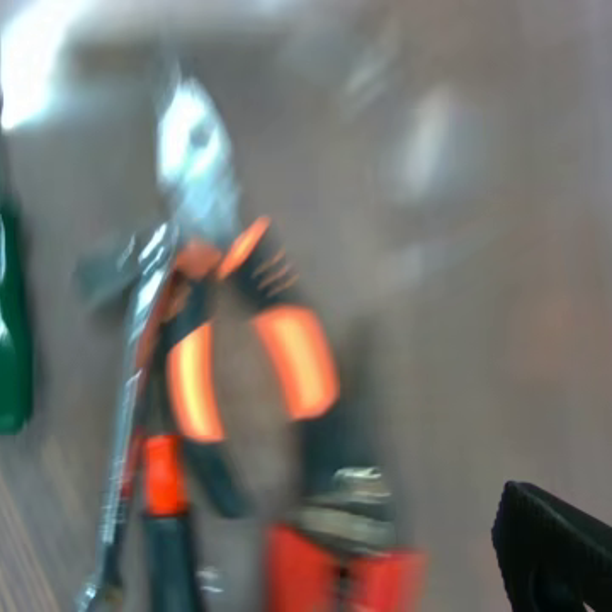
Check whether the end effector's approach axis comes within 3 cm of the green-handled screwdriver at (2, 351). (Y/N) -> N
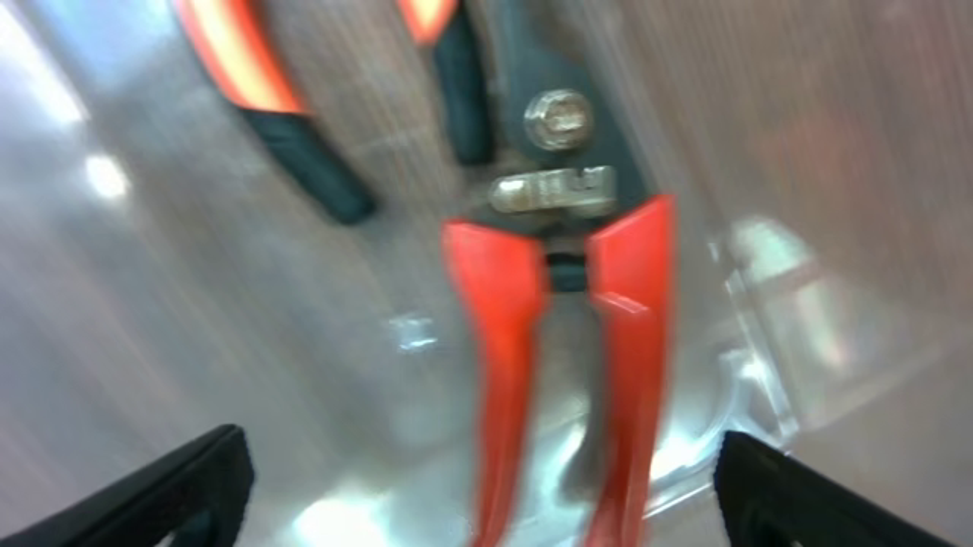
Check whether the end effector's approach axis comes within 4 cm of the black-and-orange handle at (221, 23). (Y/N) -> N
